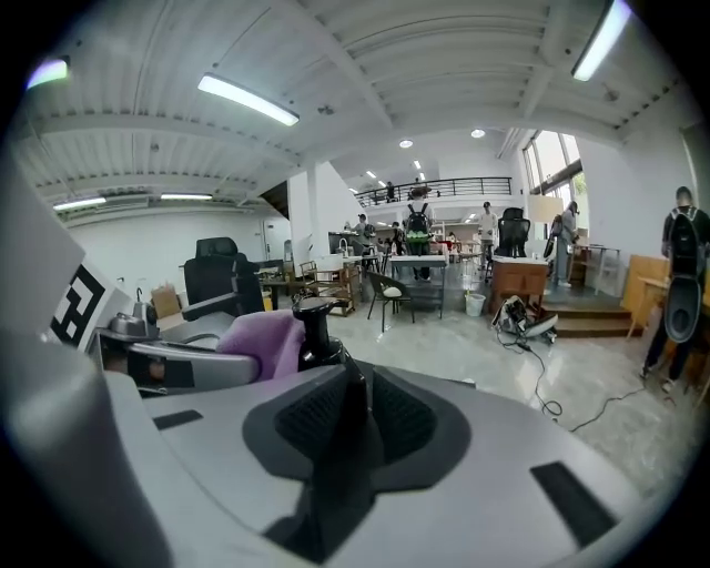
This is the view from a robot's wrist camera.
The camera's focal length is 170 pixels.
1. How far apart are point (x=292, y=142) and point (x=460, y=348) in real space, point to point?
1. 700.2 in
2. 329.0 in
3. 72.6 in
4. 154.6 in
4.
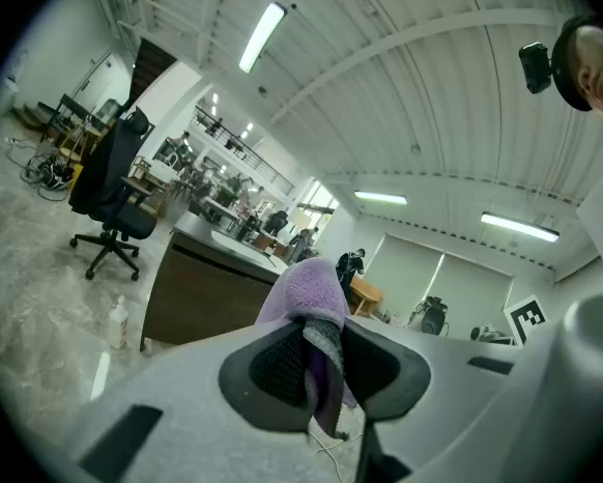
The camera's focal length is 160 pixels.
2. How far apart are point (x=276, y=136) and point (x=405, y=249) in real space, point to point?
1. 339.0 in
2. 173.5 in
2.
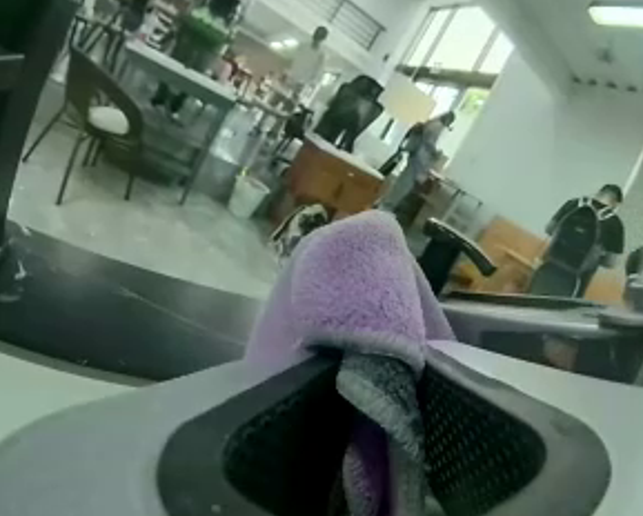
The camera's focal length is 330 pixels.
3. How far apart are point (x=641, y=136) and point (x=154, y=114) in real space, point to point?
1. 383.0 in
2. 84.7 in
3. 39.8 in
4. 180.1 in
4.
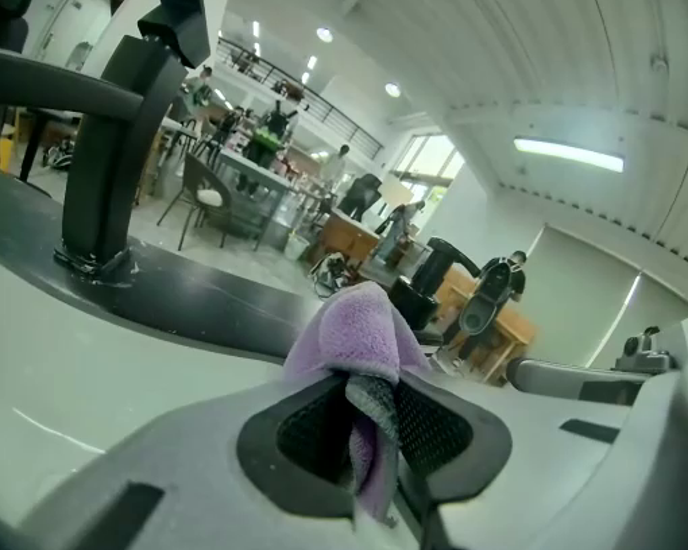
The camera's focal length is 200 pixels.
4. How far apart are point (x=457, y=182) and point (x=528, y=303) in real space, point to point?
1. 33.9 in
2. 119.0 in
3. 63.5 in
2.
